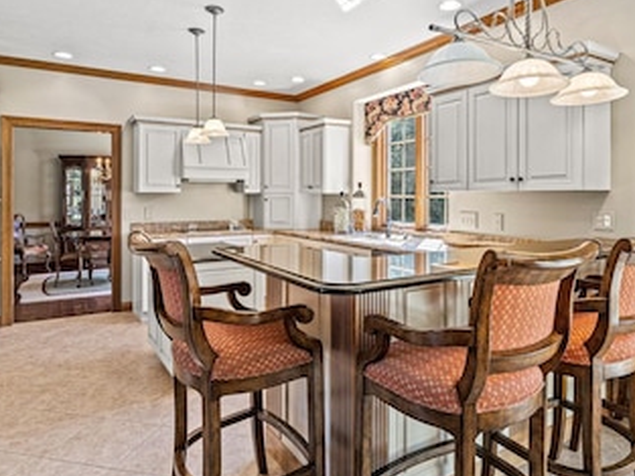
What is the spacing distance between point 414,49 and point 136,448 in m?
3.78

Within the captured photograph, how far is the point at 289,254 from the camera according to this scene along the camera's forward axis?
89.2 inches

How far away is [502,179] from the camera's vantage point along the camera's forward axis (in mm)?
3148

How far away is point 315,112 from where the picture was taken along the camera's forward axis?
6217 millimetres

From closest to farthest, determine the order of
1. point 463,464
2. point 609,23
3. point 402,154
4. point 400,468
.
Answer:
point 463,464 < point 400,468 < point 609,23 < point 402,154

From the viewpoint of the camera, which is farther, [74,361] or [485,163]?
[74,361]

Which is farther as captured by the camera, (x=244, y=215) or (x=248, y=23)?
(x=244, y=215)

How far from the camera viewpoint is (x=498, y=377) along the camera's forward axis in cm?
152

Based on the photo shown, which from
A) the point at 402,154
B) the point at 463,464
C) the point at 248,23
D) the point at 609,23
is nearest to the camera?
the point at 463,464

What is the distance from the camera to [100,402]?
3298 mm

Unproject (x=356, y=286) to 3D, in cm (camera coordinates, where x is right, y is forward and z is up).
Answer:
(12, 153, -14)

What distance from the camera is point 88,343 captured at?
4560 mm

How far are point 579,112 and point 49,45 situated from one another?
4511mm

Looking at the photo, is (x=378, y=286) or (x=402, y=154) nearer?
(x=378, y=286)

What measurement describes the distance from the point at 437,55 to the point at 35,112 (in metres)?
4.64

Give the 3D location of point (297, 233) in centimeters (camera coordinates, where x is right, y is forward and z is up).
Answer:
(-22, 582, 9)

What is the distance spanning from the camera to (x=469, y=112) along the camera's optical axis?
3324 mm

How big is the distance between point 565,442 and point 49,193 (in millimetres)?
8517

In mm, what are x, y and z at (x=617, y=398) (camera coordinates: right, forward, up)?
(1686, 2758, -875)

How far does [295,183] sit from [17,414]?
3.65 metres

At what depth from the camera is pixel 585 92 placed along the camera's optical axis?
83.5 inches

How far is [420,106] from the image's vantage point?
4.58 metres

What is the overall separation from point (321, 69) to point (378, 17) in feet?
5.41
